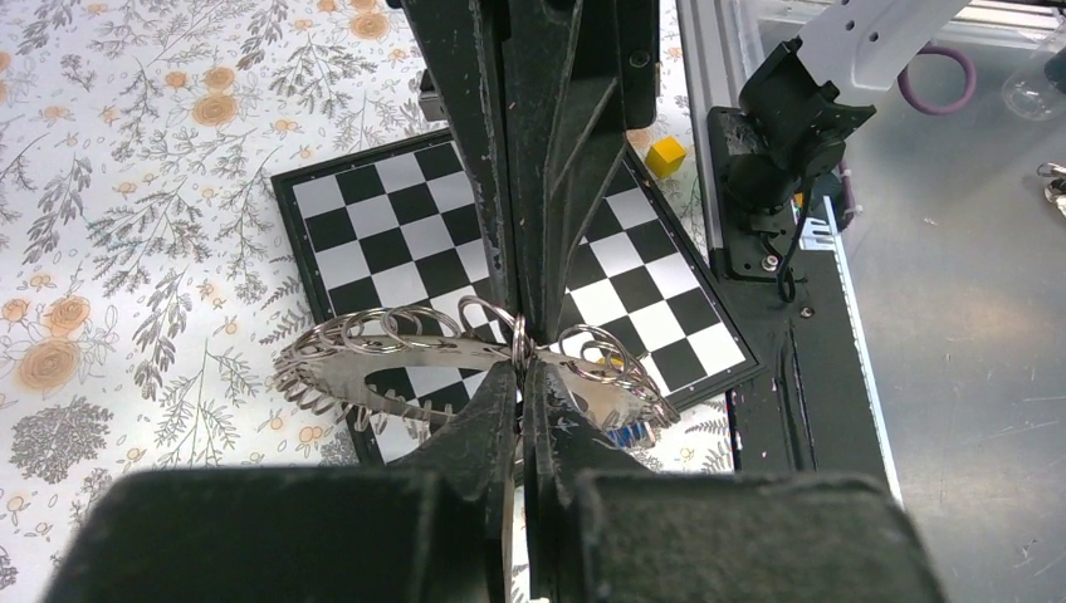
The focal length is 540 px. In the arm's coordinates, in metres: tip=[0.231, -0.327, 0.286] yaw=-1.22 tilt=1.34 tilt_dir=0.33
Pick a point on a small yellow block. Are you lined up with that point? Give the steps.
Small yellow block: at (664, 157)
Where the gripper would land if lowered vertically: (501, 502)
Error right in the picture ~ 0.142 m
Error up in the picture ~ 0.305 m
Picture right, in the arm's axes = (cos(yaw), sin(yaw)) = (cos(-1.22), sin(-1.22)) = (0.344, -0.939)
Picture up, in the arm's axes = (-sin(yaw), cos(yaw)) = (0.939, 0.344)
Move = error right * picture right + error up * picture up = 0.142 * (0.344, -0.939) + 0.305 * (0.939, 0.344) = (0.335, -0.028) m
New position = tip + move = (0.231, -0.327) + (0.335, -0.028) = (0.566, -0.355) m
Distance to move = sqrt(0.335**2 + (-0.028)**2) = 0.336 m
Lined up (within 0.02 m)? 0.336 >= 0.02, so no
